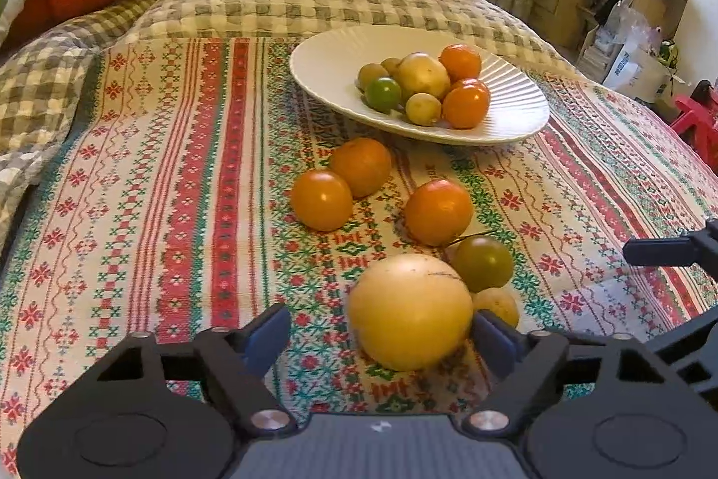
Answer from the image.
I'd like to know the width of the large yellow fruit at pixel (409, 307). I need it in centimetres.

5.0

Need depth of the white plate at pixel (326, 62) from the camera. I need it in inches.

11.6

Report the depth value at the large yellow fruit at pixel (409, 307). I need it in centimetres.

13.7

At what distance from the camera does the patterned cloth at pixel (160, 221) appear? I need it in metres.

0.196

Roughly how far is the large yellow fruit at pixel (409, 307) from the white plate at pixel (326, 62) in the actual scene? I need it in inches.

9.4

